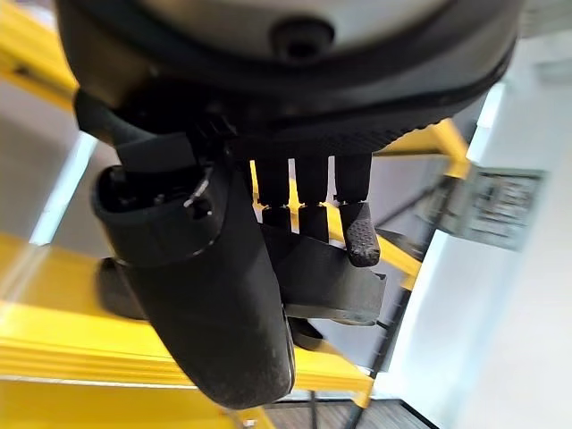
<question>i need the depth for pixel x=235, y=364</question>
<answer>Pixel x=235, y=364 is at a depth of 3.1 inches.</answer>
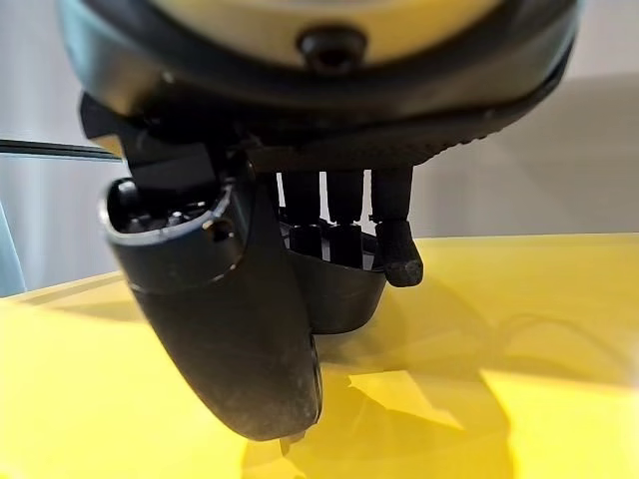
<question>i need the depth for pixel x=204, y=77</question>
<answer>Pixel x=204, y=77 is at a depth of 1.7 inches.</answer>
